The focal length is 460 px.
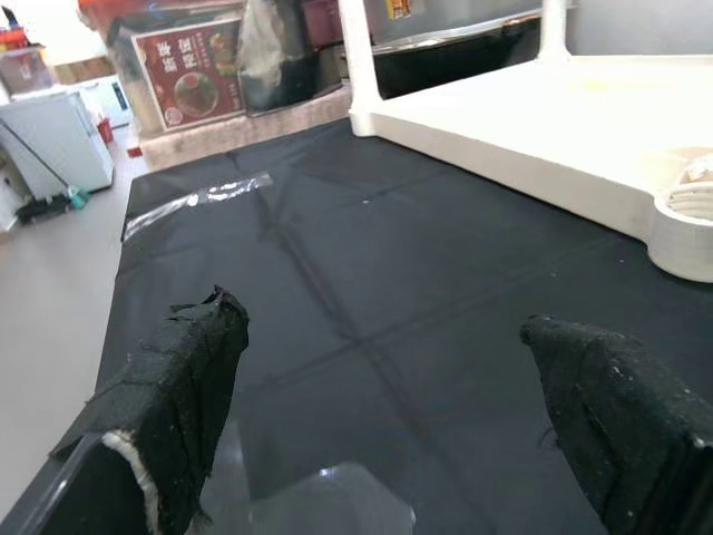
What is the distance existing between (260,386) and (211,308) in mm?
169

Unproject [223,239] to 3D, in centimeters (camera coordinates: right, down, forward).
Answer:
(-13.0, -2.9, 43.3)

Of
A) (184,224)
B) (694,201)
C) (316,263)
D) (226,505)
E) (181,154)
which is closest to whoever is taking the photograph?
(226,505)

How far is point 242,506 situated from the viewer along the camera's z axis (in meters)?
0.188

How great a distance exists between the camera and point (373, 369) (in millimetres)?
244

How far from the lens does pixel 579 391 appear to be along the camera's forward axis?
0.267ft

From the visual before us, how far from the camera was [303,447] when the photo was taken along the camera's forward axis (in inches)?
8.18

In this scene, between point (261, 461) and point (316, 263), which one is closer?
point (261, 461)

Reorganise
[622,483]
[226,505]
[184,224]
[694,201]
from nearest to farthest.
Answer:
[622,483]
[226,505]
[694,201]
[184,224]

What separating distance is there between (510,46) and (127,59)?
768 millimetres

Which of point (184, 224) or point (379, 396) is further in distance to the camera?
point (184, 224)

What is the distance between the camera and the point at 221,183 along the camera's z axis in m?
0.591

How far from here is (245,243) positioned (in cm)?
41.4

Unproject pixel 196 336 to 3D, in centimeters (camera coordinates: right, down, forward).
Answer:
(-2.9, 1.2, 8.0)

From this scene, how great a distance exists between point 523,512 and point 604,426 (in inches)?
4.40

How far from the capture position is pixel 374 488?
0.184 meters

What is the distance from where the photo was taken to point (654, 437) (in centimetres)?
6.3

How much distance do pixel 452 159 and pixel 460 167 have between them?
0.013 m

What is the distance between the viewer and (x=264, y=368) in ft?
0.858

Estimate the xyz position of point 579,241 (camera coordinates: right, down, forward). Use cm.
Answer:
(15.3, -2.0, 31.4)

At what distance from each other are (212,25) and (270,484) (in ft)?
3.355

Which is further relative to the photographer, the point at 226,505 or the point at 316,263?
the point at 316,263

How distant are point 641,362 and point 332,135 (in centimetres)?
68.0
